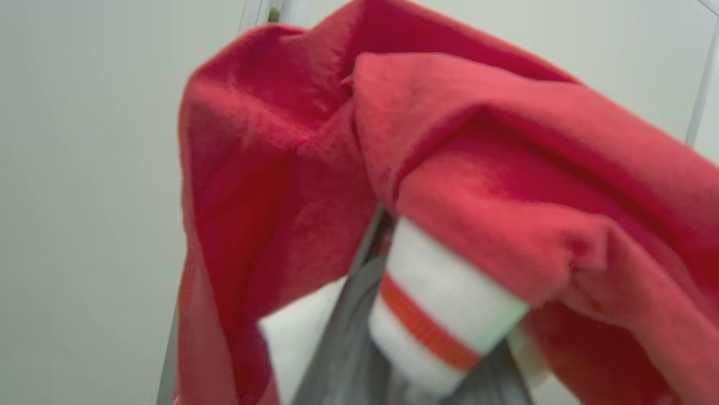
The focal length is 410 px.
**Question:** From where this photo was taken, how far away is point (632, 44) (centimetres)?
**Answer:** 81.2 cm.

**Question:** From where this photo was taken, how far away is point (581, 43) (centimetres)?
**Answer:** 75.2 cm.

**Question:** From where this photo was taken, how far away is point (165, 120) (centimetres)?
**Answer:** 52.7 cm.

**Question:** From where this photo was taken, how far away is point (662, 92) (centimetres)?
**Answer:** 89.2 cm.

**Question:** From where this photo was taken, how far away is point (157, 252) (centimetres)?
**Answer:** 56.1 cm.

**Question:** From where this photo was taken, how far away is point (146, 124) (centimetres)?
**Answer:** 52.0 cm.

